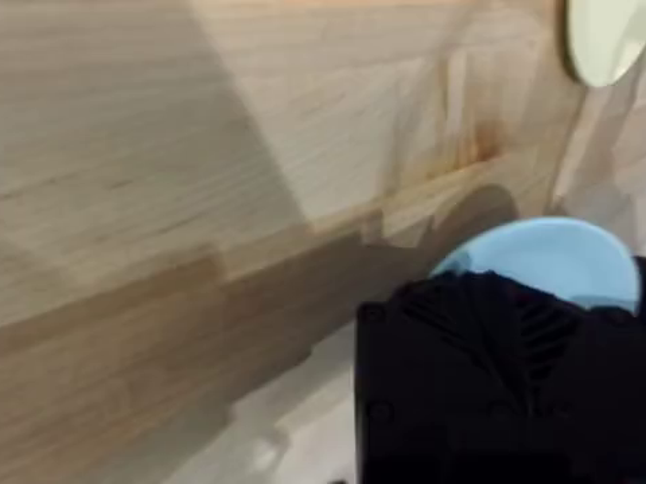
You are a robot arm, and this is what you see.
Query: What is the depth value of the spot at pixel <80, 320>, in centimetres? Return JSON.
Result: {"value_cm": 11.7}
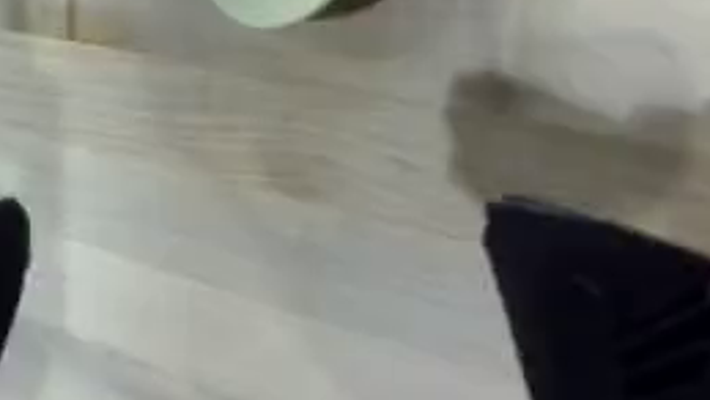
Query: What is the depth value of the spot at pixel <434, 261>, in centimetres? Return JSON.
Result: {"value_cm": 36.4}
